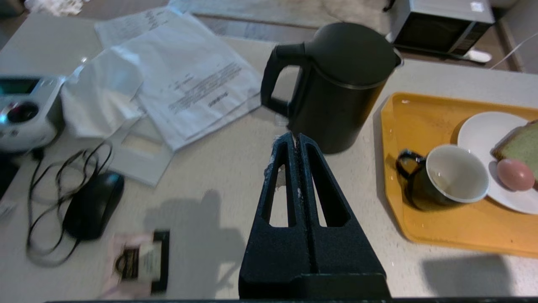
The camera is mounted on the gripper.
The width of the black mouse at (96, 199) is 0.066 m.
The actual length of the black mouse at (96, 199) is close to 0.113 m.
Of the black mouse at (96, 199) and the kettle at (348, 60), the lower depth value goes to the kettle.
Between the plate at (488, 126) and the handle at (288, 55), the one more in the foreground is the handle.
